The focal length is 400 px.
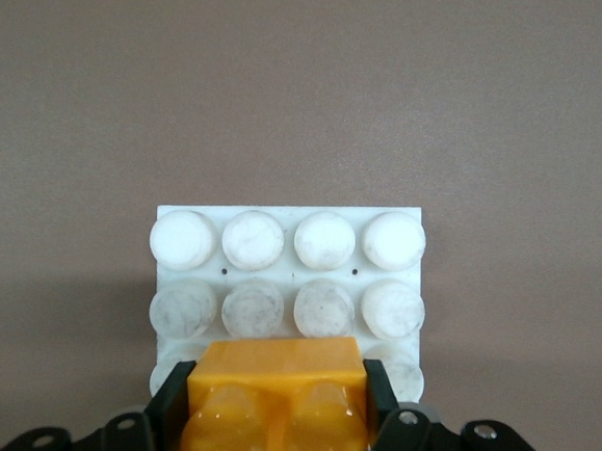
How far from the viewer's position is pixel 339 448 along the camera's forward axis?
12.0 centimetres

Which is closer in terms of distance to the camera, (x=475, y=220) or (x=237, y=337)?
(x=237, y=337)

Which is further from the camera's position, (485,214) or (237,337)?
(485,214)

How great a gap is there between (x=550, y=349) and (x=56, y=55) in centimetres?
28.4

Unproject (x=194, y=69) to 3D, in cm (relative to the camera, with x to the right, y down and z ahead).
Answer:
(-5.2, -7.7, 19.7)

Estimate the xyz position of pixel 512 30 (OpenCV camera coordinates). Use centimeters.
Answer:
(10.5, -9.7, 19.8)

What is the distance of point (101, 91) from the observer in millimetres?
197

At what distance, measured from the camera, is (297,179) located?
19.8 centimetres

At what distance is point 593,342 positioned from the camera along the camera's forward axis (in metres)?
0.198

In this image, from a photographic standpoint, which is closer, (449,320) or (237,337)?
(237,337)

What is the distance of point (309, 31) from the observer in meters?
0.197

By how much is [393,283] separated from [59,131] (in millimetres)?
176

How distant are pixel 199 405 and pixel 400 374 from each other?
0.300 feet

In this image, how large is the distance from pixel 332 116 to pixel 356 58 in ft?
0.102

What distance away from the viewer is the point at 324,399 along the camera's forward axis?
0.406 feet

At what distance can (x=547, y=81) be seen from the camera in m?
0.198

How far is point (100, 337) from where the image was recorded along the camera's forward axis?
0.649 feet

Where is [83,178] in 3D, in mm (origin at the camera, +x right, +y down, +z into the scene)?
(-106, -23, 197)

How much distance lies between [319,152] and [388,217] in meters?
0.047

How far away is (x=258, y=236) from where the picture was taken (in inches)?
7.02

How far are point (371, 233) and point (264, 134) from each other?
7.1 centimetres
